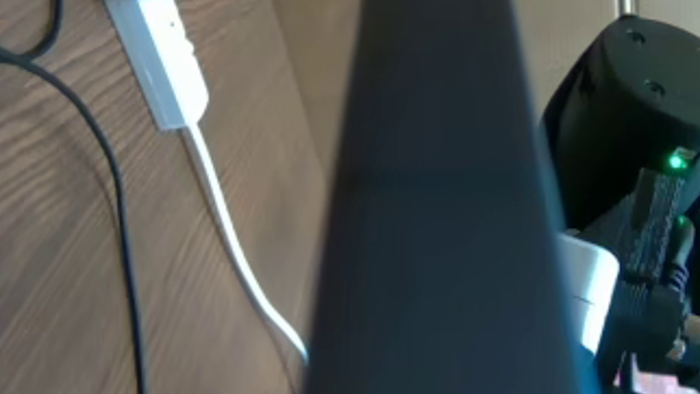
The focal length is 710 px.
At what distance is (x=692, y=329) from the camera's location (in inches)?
9.83

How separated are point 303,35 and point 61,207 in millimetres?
566

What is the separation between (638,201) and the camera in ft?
0.559

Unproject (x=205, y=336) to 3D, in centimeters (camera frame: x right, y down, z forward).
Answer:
(-11.3, 11.1, 58.1)

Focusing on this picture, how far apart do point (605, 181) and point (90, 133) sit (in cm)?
35.3

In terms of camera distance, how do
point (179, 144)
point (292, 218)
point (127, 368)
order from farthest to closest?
point (292, 218) > point (179, 144) > point (127, 368)

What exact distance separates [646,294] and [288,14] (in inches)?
32.88

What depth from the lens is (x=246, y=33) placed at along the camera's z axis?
2.629 feet

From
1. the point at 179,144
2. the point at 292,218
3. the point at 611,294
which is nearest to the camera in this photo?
the point at 611,294

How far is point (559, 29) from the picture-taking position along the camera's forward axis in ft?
2.910

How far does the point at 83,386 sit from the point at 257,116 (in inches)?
16.48

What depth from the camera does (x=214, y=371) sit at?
58.8 cm

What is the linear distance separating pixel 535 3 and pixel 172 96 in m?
0.520

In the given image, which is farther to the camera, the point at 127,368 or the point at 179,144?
the point at 179,144

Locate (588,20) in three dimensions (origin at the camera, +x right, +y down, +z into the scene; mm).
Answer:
(306, -226, 876)

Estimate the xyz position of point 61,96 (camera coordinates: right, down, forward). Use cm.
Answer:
(-16.9, -5.9, 44.6)

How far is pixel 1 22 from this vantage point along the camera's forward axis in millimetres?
405

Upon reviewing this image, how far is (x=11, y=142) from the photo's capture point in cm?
39.7

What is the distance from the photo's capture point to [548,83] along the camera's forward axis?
3.032 feet

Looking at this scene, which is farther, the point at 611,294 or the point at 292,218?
the point at 292,218

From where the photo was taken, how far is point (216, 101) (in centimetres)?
68.6

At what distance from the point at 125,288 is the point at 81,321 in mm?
53

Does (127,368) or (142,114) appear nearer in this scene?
(127,368)
